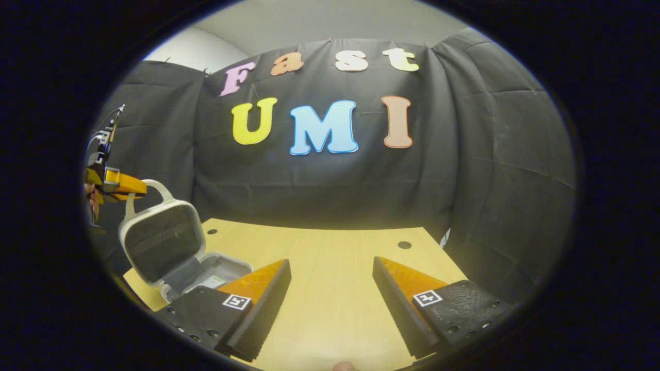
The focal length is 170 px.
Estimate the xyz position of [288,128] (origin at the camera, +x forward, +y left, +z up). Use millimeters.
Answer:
(808, 233, 382)

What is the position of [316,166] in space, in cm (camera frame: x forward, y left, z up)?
(82.3, 7.7, 13.6)

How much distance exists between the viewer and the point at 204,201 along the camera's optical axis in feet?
3.10

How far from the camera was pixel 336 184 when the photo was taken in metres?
0.82

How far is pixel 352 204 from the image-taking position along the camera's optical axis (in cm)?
83.1

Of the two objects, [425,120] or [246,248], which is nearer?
[246,248]

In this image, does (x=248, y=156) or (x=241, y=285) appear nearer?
(x=241, y=285)

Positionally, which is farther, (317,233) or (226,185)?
(226,185)

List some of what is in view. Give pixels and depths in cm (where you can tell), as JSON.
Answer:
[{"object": "small white suitcase", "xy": [172, 248]}, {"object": "light wooden table", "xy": [330, 242], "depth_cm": 62.0}]

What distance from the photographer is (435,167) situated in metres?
0.71

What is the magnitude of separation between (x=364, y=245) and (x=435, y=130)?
722 mm

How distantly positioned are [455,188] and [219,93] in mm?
1718

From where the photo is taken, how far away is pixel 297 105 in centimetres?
77.9

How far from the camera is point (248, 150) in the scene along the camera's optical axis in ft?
2.81

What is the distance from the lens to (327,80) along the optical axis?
28.51 inches

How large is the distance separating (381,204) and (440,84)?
2.869 feet

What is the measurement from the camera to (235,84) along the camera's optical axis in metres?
0.79

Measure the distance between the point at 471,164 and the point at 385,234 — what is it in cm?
56.3
